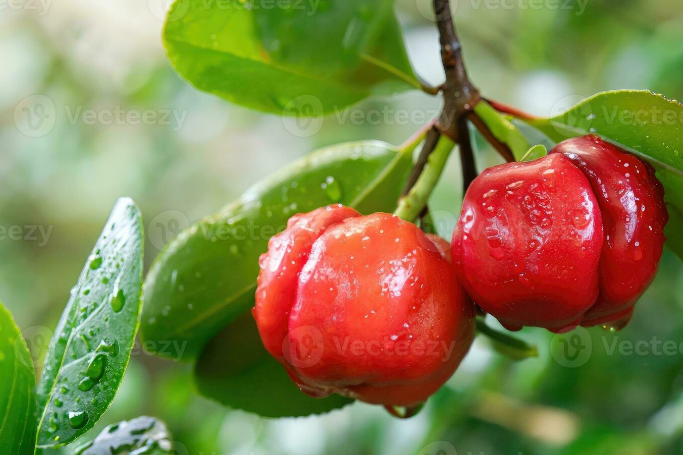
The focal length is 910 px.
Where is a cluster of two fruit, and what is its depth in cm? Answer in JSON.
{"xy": [499, 260], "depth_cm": 8.5}
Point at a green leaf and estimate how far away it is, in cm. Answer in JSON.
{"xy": [243, 234], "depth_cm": 11.0}
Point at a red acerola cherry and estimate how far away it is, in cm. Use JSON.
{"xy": [362, 307], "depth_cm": 8.6}
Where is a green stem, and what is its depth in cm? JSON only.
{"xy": [425, 182], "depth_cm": 10.4}
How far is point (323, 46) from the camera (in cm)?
11.2
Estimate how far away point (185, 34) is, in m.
0.109
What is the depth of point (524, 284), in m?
0.085
